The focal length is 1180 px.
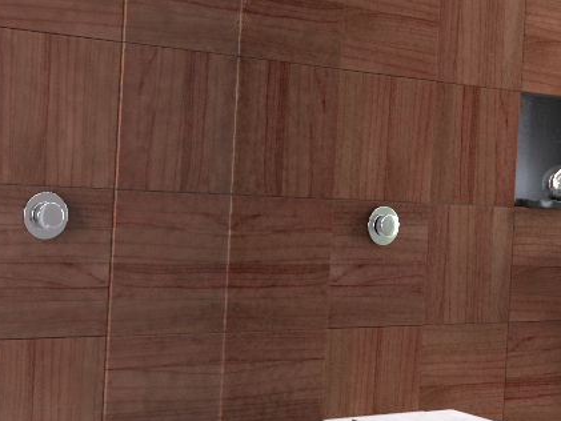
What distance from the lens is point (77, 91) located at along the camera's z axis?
2492 mm

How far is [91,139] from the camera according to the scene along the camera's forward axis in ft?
8.25

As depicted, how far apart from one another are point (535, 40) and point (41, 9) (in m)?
1.04

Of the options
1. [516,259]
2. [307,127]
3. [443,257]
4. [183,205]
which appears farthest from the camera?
[183,205]

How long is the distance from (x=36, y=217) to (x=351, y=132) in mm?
668

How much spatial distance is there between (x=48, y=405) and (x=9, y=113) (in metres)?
0.62

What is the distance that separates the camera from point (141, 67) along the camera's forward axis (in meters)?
2.57

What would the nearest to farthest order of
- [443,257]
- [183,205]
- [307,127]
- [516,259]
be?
[516,259]
[443,257]
[307,127]
[183,205]

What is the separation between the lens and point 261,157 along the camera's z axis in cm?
262

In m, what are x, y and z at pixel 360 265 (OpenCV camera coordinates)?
(0.16, 0.11, 2.32)

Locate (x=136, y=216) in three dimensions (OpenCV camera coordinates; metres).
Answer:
(-0.31, 0.01, 2.58)

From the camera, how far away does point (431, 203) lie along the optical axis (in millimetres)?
2157

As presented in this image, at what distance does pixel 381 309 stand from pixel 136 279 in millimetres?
603

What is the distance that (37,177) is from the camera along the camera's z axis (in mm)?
2450

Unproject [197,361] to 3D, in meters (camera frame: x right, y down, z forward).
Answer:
(-0.19, 0.34, 2.68)

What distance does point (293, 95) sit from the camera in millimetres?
2525

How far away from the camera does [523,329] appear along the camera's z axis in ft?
6.44

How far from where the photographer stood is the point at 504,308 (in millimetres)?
1999

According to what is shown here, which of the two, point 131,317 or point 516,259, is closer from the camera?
point 516,259

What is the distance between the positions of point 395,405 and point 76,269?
748 mm

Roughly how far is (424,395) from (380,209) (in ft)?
1.19

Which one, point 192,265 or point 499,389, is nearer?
point 499,389
